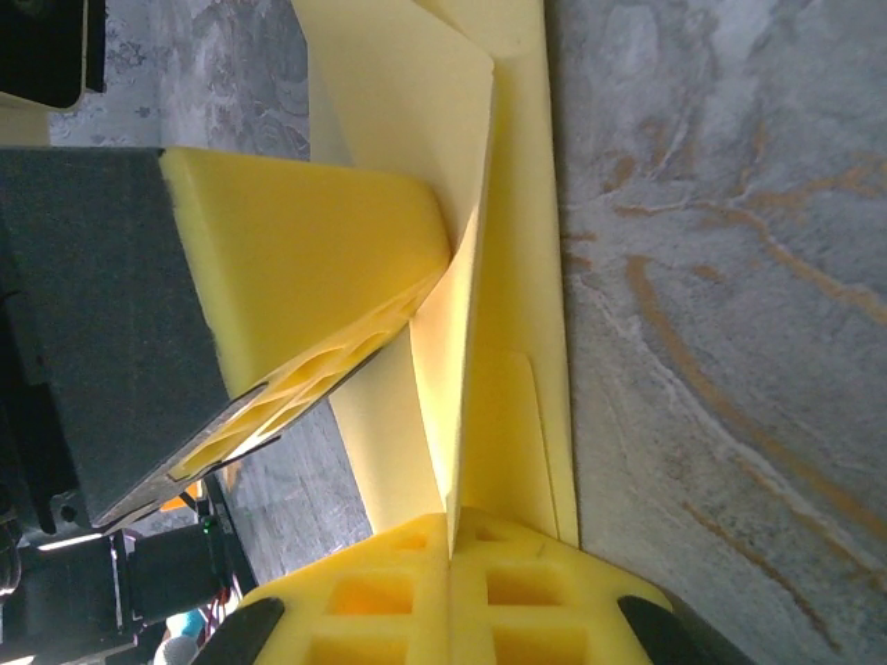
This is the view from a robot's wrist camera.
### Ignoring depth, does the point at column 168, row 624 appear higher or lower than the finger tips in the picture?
The point at column 168, row 624 is lower in the picture.

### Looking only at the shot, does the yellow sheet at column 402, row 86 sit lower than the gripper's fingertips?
No.

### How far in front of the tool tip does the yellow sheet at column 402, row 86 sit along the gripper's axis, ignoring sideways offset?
Something like 3.7 cm.

